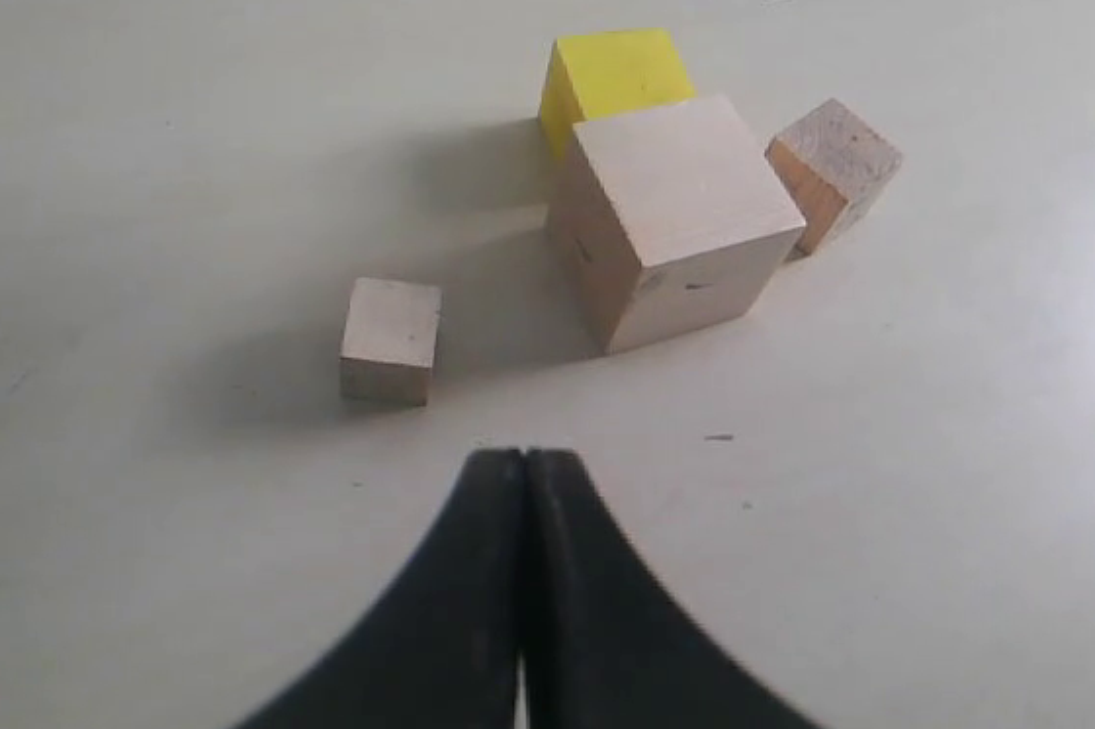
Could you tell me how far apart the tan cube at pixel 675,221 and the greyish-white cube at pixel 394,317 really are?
I'd say 12.5 cm.

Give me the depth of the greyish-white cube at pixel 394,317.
That's 40.7 cm.

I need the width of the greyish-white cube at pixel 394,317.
My estimate is 3.7 cm.

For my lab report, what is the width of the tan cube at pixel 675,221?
That'd be about 11.0 cm.

